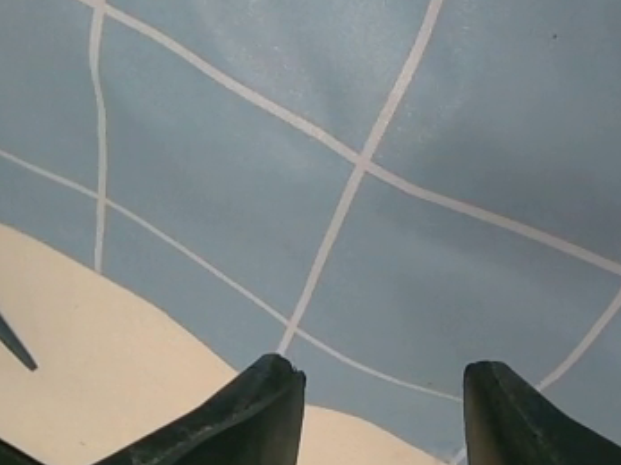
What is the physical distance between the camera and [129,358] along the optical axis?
0.311 m

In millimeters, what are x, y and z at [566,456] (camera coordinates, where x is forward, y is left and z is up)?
(84, -32, -28)

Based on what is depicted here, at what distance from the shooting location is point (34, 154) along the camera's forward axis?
0.861 ft

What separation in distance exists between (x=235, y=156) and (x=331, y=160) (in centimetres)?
3.1

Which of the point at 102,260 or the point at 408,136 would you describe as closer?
the point at 408,136

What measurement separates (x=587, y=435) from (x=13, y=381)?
1.019ft

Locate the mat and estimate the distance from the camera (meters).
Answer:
(451, 90), 0.213 meters

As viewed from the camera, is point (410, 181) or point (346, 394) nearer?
point (410, 181)

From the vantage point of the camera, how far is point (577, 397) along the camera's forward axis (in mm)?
242

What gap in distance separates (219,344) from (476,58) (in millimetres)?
153

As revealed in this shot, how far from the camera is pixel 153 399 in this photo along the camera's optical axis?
317 mm

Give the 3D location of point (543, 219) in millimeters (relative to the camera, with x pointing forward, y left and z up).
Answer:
(219, -75, 4)

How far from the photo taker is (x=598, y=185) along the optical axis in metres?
0.210

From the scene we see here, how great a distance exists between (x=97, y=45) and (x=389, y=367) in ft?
0.486

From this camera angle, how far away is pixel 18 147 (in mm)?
263

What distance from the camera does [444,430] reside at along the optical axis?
269mm

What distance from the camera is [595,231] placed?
0.216m

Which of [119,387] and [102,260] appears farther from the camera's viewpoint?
[119,387]
